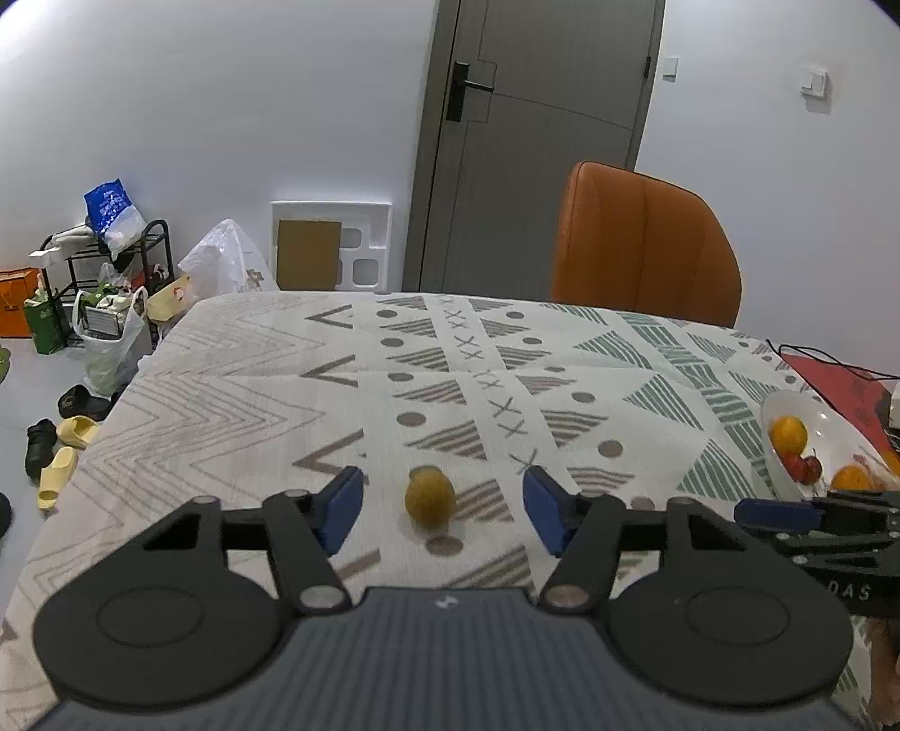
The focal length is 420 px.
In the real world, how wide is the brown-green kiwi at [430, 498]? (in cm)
roughly 2.4 centimeters
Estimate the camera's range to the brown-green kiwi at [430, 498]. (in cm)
roughly 19.3 centimeters
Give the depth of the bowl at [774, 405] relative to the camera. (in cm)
roughly 28.3 centimeters
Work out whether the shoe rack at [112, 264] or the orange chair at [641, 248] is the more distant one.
the shoe rack
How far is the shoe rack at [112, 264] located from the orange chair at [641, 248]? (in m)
roughly 1.779 meters
